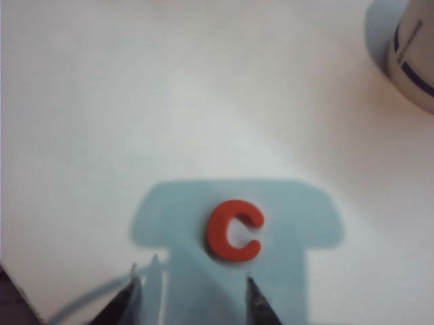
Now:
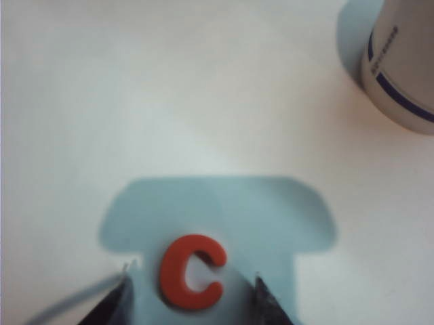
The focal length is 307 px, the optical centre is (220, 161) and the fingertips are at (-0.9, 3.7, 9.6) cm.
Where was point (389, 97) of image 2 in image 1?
[413, 84]
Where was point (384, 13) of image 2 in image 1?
[410, 7]
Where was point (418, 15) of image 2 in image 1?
out of view
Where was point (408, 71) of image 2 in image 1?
[431, 59]
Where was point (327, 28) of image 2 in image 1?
[356, 22]
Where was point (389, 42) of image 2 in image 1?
[414, 34]
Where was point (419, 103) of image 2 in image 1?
out of view
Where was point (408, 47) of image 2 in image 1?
[431, 38]
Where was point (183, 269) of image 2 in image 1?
[226, 228]
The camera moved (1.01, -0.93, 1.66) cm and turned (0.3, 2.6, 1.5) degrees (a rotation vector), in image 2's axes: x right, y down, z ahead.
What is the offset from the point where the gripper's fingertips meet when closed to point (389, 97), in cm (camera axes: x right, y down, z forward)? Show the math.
Match in image 1: (413, 84)
Lens distortion: small
Without the rotation = (413, 84) rotated by (-0.3, -2.6, -1.5) degrees = (392, 83)
Disparity in y = 83 − 97 = -14 px
Pixels from centre = 83 − 161 = -78 px
Depth = (focal length × move down − pixels from centre × move ahead) / disparity = (307 × (-0.93) − (-78) × 1.66) / (-14) = (-285.51 − (-129.48)) / (-14) = -156.03 / (-14) = 11.1 cm
Right of the camera = (x − centre x) × depth / focal length = (389 − 220) × 11.1 / 307 = 6.1 cm
Down from the camera = (y − centre y) × depth / focal length = (97 − 161) × 11.1 / 307 = -2.3 cm
Offset = (right, down, depth) − fingertips = (6.1, -2.3, 11.1) − (-0.9, 3.7, 9.6) = (7.0, -6.0, 1.5) cm
Would the fingertips close on that exact spot? no
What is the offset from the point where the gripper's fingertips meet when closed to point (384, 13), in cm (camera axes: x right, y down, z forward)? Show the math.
Match in image 1: (410, 7)
Lens distortion: small
Without the rotation = (410, 7) rotated by (-0.3, -2.6, -1.5) degrees = (387, 8)
Disparity in y = 8 − 13 = -5 px, too small to triangulate
Depth by eye ≈ 9.9 cm
Right of the camera = (x − centre x) × depth / focal length = (384 − 220) × 9.9 / 307 = 5.3 cm
Down from the camera = (y − centre y) × depth / focal length = (13 − 161) × 9.9 / 307 = -4.8 cm
Offset = (right, down, depth) − fingertips = (5.3, -4.8, 9.9) − (-0.9, 3.7, 9.6) = (6.2, -8.5, 0.3) cm
Would the fingertips close on that exact spot? no
